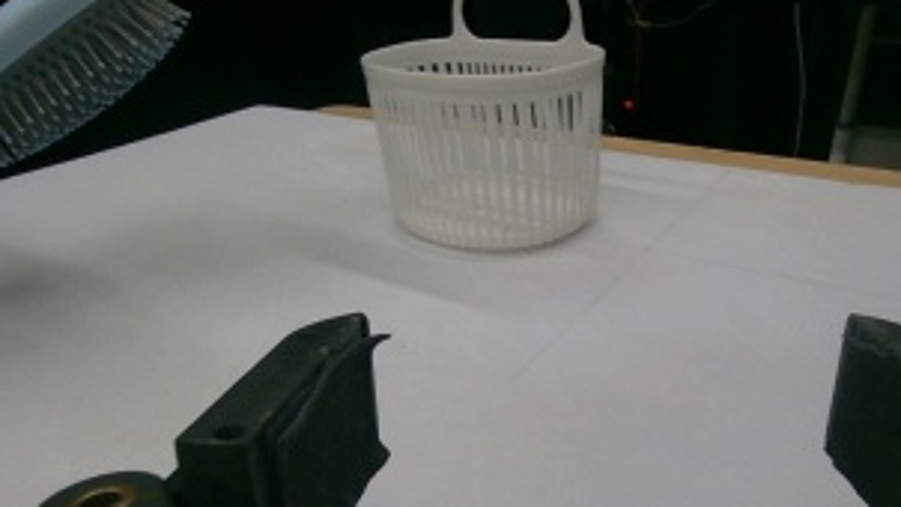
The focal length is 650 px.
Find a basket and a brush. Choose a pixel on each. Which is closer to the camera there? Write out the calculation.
Basket: pixel (484, 102), depth ≈ 30.4 cm
Brush: pixel (43, 64), depth ≈ 25.7 cm
Comparison: 25.7 < 30.4
Closer to the camera: brush
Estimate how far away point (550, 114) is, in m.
0.314
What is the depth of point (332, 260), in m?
0.358
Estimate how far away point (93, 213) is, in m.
0.436
